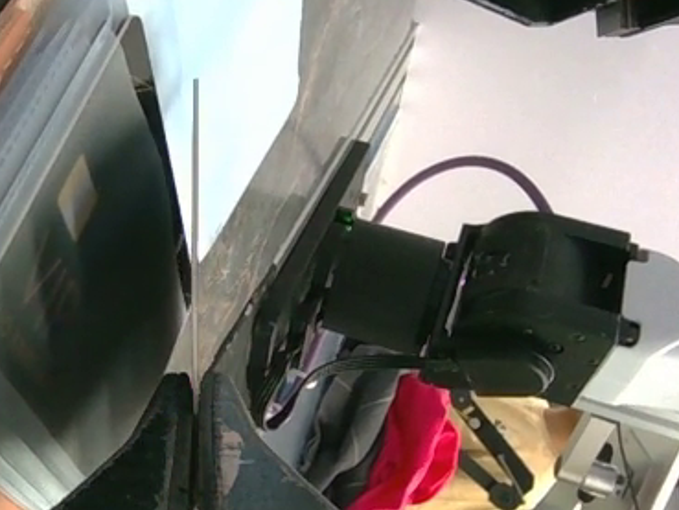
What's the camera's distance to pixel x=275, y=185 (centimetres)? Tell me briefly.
Roughly 30.4 cm.
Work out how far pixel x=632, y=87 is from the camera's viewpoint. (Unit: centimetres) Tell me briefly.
About 65.2 cm from the camera.
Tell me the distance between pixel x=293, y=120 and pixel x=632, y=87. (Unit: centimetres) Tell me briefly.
43.0 cm
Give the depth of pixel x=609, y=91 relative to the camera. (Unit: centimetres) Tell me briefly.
Close to 65.7 cm.
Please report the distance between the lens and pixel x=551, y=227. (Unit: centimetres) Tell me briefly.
I'd estimate 40.5 cm.
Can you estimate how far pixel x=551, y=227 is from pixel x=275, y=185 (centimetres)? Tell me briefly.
Looks like 16.1 cm.
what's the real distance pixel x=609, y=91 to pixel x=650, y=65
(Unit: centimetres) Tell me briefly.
Best guess: 3.2 cm.
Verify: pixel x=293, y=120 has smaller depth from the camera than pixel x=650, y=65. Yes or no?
yes
